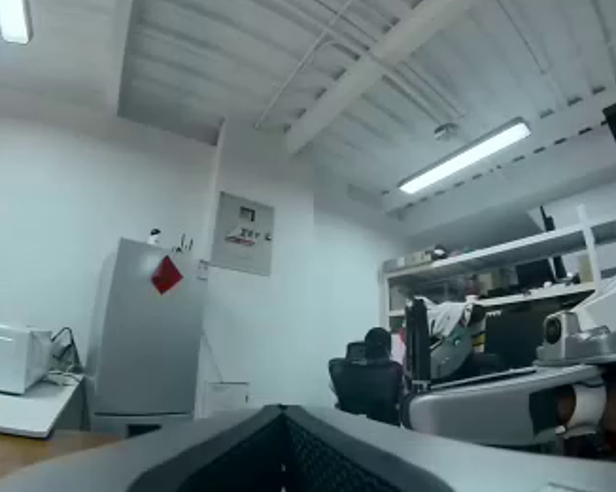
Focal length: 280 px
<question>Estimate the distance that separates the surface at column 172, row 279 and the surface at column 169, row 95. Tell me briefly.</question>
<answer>About 167 cm apart.</answer>
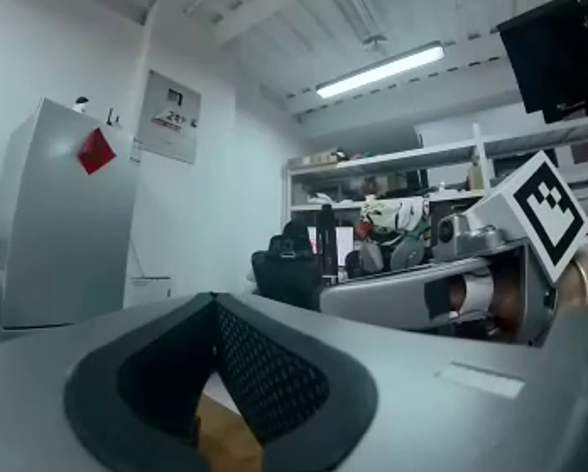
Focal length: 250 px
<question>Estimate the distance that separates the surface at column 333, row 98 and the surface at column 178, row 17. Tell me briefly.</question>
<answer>About 231 cm apart.</answer>
